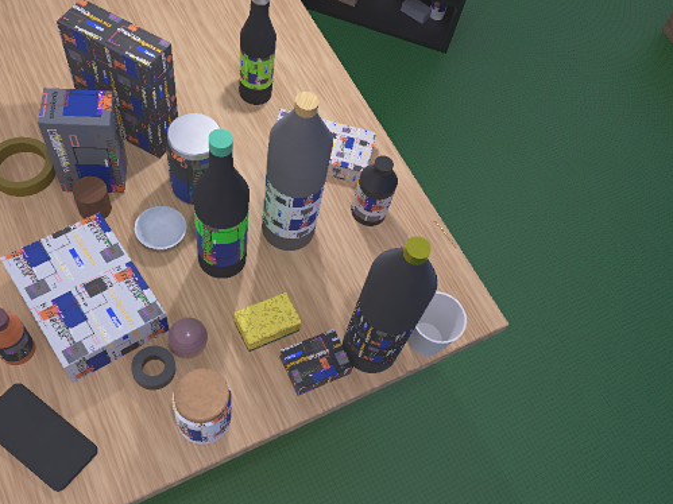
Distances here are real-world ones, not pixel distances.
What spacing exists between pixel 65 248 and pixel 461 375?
1134 millimetres

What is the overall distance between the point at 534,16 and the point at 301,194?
190.8 cm

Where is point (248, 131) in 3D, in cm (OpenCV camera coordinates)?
(-15.5, -21.4, 124.7)

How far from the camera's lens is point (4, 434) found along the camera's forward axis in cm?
93.1

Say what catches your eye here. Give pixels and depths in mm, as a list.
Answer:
- ball (188, 336): 985 mm
- bottle (7, 336): 918 mm
- cylinder (92, 197): 1075 mm

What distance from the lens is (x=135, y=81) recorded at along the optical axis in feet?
3.438

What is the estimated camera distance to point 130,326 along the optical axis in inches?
38.20

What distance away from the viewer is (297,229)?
108.3 cm

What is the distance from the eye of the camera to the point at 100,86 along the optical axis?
1.106 m

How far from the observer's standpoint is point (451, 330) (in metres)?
1.063

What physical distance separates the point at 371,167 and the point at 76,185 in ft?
1.497

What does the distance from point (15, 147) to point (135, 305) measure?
375 millimetres

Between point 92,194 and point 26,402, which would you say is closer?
point 26,402

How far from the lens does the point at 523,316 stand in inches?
76.27

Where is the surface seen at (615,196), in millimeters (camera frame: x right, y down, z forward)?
(887, -177, 2198)

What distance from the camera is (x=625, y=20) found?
2.622 metres
